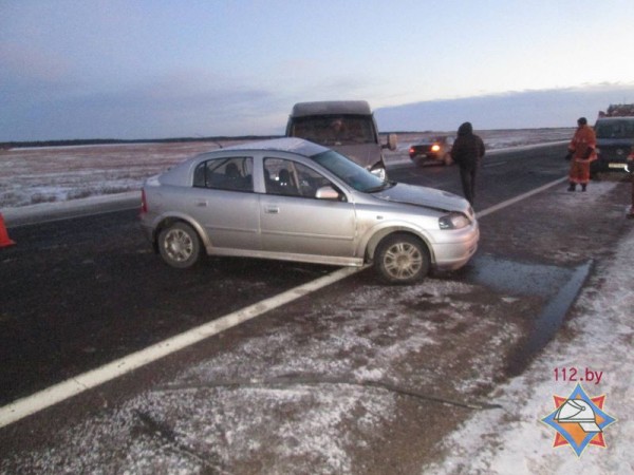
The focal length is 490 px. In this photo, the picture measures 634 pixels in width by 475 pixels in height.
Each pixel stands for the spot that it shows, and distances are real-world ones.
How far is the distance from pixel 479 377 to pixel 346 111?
27.8 ft

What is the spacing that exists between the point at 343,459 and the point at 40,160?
5047cm

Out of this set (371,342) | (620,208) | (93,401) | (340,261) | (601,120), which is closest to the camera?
(93,401)

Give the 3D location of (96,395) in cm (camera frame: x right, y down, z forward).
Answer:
(-153, 109, 343)

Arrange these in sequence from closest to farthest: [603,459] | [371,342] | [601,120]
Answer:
1. [603,459]
2. [371,342]
3. [601,120]

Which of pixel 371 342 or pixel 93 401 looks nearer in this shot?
pixel 93 401

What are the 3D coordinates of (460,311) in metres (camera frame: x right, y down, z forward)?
(1.39, 0.72, 4.81)

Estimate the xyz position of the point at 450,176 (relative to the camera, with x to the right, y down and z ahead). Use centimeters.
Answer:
(494, -225, 1830)

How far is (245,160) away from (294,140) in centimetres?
97

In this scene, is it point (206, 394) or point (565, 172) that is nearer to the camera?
point (206, 394)

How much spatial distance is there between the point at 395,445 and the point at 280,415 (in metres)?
0.75

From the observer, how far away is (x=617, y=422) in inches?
116

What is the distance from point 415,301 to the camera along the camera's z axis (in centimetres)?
512

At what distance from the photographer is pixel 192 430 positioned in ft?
9.80

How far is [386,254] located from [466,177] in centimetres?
557

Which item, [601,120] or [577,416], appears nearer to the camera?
[577,416]

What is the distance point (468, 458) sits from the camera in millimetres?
2674

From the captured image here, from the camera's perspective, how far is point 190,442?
286 cm

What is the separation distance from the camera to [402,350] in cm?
398

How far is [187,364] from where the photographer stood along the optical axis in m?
3.83

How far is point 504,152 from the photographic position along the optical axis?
35688mm

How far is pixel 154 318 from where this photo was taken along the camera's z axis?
4.81 metres

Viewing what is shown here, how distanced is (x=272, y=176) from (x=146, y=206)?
1829 millimetres
